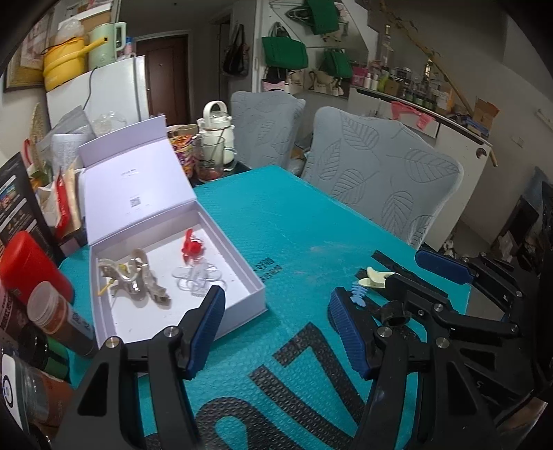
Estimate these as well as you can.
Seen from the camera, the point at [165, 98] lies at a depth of 276.5 cm.
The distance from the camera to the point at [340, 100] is 177.2 cm.
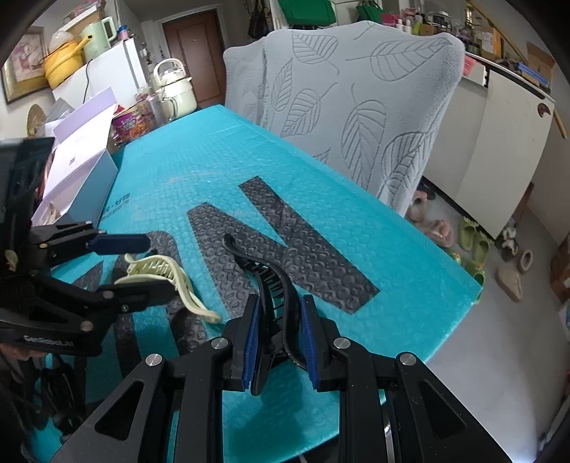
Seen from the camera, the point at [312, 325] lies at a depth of 9.0 cm.
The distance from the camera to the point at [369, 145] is 28.0 cm.
